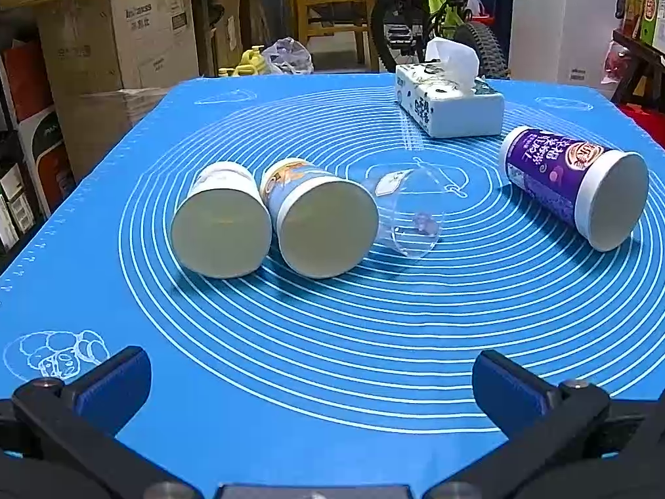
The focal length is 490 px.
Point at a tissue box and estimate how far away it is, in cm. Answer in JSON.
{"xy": [448, 106], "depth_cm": 49.3}
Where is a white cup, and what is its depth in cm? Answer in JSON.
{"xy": [221, 222], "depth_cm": 31.3}
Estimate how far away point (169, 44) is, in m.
1.175
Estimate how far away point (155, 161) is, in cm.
49.9
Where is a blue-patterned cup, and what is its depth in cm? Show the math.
Pixel: (324, 220)
Opposite edges: (274, 229), (371, 196)
Apparent size = sqrt((371 - 274)**2 + (229 - 196)**2) = 102 px
Physical size ~ 6.6 cm
Depth = focal length * physical size / apparent size = 490 * 6.6 / 102 = 31.7 cm
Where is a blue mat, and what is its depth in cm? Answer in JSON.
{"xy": [314, 385], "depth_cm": 25.7}
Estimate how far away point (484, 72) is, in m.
0.857
